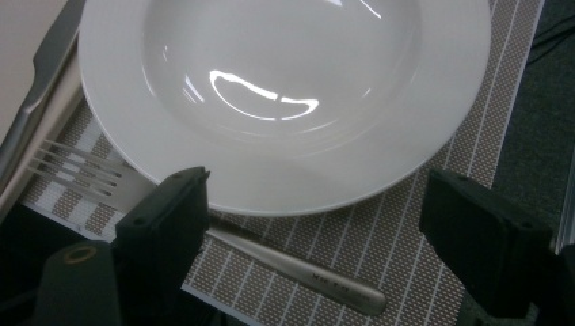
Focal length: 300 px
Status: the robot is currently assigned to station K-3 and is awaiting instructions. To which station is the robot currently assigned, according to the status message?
The robot is currently assigned to station K-3.
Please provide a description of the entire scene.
A glossy white plate with a wide rim rests on a placemat with a striped, woven-looking pattern, and light reflects from its surface. A metal fork extends beneath the plate, and a knife lies at the left edge of the view. Two dark gripper fingers appear in the lower part of the image.
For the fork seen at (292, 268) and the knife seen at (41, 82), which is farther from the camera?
The knife.
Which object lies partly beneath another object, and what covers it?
The fork lies partly beneath the white plate.
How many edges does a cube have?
Twelve edges.
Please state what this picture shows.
The picture shows a shiny white plate and metal cutlery on a patterned placemat, with dark gripper fingers visible at the lower edge.
